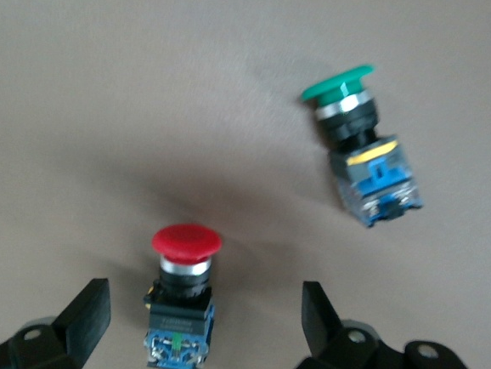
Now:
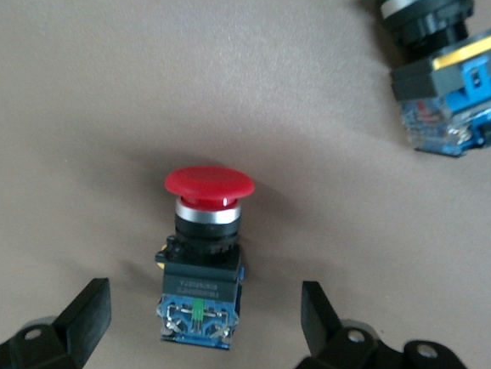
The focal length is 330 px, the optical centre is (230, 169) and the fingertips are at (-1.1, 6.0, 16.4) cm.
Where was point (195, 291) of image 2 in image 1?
[174, 327]
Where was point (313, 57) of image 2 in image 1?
[268, 137]
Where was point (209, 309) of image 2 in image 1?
[185, 340]
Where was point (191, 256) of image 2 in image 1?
[171, 298]
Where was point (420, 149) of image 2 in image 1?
[352, 212]
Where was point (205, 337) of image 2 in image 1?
[182, 364]
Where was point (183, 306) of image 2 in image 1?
[164, 338]
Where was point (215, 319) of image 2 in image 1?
[190, 349]
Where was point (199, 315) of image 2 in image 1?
[177, 346]
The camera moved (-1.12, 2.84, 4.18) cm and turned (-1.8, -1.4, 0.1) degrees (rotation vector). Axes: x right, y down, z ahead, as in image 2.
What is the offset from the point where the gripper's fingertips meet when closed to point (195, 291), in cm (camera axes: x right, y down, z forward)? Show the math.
In image 1: (174, 327)
Lens distortion: small
With the camera's turn undone = (174, 327) rotated by (1.8, 1.4, -0.1) degrees = (183, 314)
Disparity in y = 314 - 291 = 23 px
Pixels from centre = 314 - 169 = 145 px
Depth = (focal length · move down - pixels from centre · move ahead) / disparity = (330 · 2.84 - 145 · 4.18) / 23 = (937.2 - 606.1) / 23 = 331.1 / 23 = 14.4 cm
Right of the camera = (x - centre x) · depth / focal length = (195 - 230) · 14.4 / 330 = -1.5 cm
Down from the camera = (y - centre y) · depth / focal length = (291 - 169) · 14.4 / 330 = 5.3 cm
Offset = (right, down, depth) - fingertips = (-1.5, 5.3, 14.4) - (-1.1, 6.0, 16.4) = (-0.4, -0.7, -2.0) cm
Would the fingertips close on that exact spot? yes
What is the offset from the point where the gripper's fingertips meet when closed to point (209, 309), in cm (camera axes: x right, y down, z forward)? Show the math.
In image 1: (185, 340)
Lens distortion: small
With the camera's turn undone = (185, 340) rotated by (1.8, 1.4, -0.1) degrees = (194, 327)
Disparity in y = 327 - 309 = 18 px
Pixels from centre = 327 - 169 = 158 px
Depth = (focal length · move down - pixels from centre · move ahead) / disparity = (330 · 2.84 - 158 · 4.18) / 18 = (937.2 - 660.44) / 18 = 276.76 / 18 = 15.4 cm
Right of the camera = (x - centre x) · depth / focal length = (209 - 230) · 15.4 / 330 = -1.0 cm
Down from the camera = (y - centre y) · depth / focal length = (309 - 169) · 15.4 / 330 = 6.5 cm
Offset = (right, down, depth) - fingertips = (-1.0, 6.5, 15.4) - (-1.1, 6.0, 16.4) = (0.1, 0.5, -1.0) cm
Would the fingertips close on that exact spot? yes
